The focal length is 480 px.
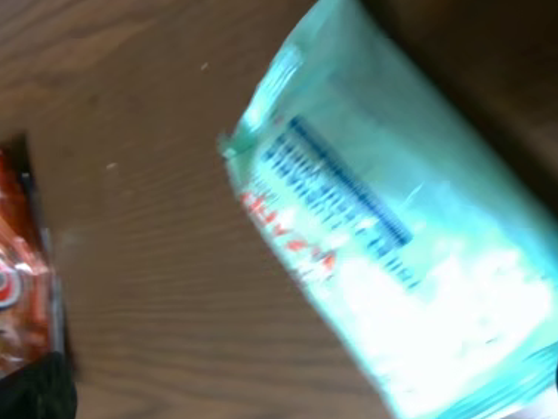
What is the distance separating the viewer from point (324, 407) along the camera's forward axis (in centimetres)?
19.0

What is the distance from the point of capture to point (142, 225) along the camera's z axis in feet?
0.788

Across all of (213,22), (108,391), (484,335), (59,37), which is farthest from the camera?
(108,391)

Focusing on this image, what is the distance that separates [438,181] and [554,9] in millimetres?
54

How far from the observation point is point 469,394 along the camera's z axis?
0.136 metres

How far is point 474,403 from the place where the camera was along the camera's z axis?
13.7cm

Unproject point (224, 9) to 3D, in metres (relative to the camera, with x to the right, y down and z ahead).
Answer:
(-0.021, -0.078, 0.188)

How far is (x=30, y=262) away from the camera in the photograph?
0.293m

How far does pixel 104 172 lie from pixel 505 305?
0.202m

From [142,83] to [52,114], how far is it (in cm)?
8.0

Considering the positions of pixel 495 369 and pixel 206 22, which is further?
pixel 206 22

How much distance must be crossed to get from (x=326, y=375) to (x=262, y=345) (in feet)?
0.104

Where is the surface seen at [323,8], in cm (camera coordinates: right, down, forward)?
(1.4, -6.2, 14.8)

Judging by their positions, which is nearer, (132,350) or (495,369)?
(495,369)

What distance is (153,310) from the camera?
0.809 feet

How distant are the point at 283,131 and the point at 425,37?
52mm

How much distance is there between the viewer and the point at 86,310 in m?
0.285

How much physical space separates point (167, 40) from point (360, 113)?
0.373 feet

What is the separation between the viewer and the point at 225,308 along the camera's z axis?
21.5 cm

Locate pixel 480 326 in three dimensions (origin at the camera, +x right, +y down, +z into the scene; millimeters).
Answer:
(55, 32, 127)

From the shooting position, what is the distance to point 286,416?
0.669 feet

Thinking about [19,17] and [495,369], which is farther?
[19,17]

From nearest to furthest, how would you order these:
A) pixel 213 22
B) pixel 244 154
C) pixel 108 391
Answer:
1. pixel 244 154
2. pixel 213 22
3. pixel 108 391
